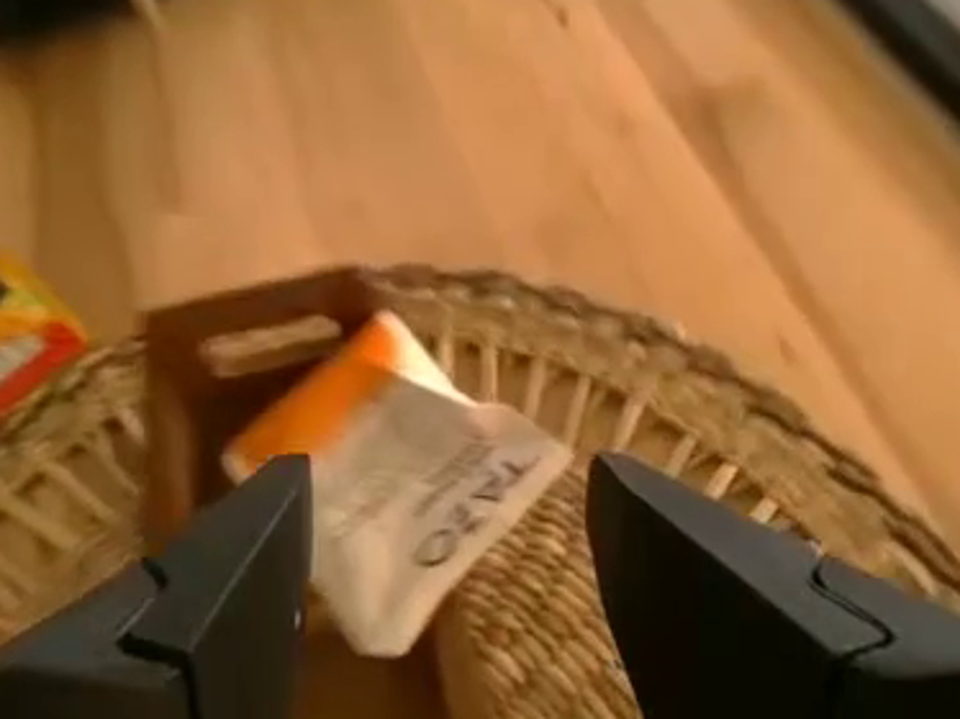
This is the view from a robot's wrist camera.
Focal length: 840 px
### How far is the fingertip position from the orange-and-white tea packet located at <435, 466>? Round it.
roughly 10 centimetres

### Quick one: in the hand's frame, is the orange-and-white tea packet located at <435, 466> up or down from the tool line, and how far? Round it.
down by 5 centimetres

